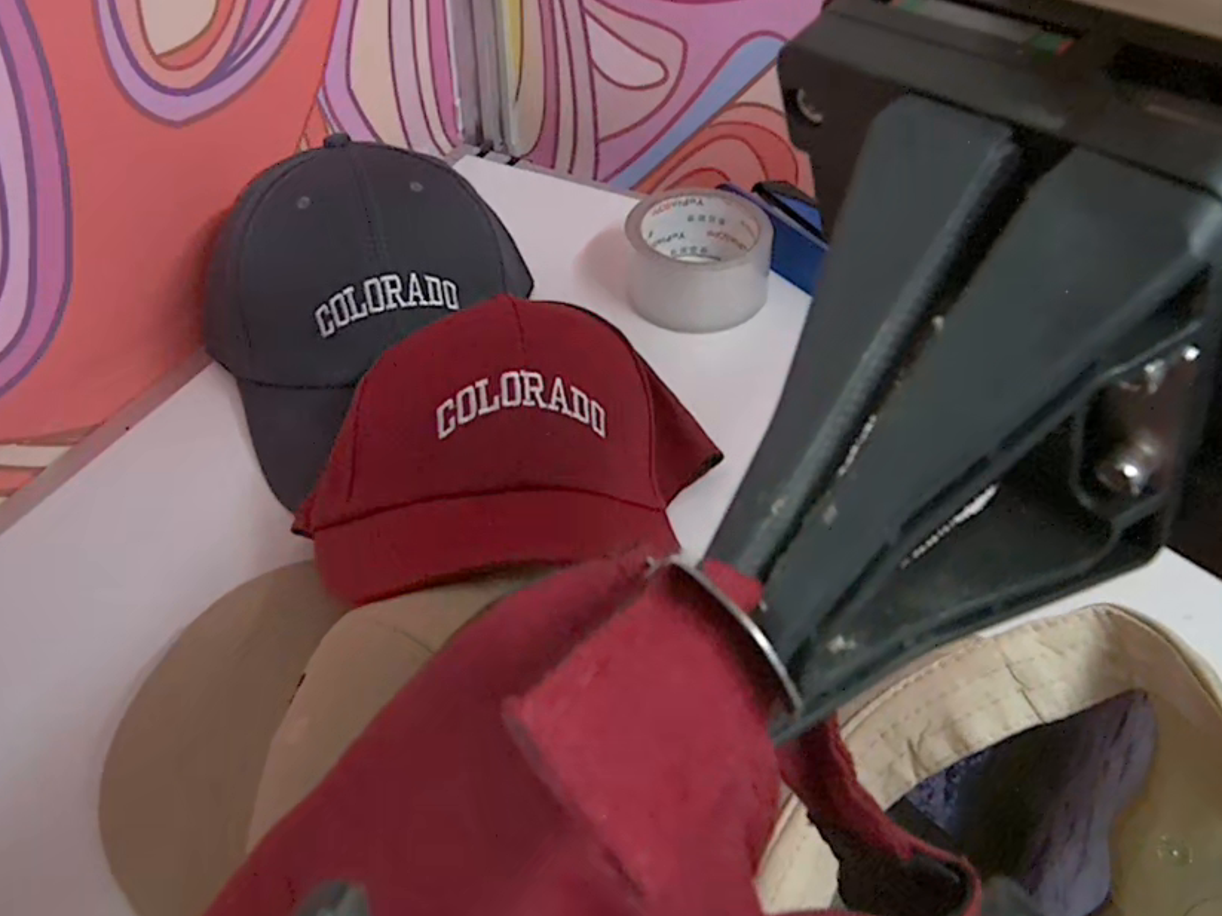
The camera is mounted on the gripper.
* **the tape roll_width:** 88 millimeters
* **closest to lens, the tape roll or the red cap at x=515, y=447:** the red cap
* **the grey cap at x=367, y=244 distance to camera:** 551 millimeters
